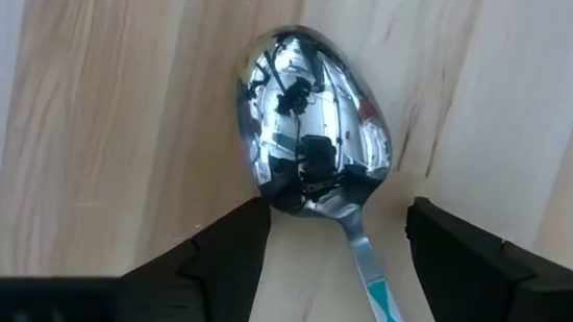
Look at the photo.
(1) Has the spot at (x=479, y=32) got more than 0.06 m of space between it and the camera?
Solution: Yes
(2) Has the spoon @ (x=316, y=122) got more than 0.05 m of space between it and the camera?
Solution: Yes
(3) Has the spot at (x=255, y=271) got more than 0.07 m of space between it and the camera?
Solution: Yes
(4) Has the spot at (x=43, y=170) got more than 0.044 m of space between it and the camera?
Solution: Yes
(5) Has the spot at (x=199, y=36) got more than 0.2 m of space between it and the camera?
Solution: No
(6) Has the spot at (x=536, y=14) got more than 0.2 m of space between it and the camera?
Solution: No
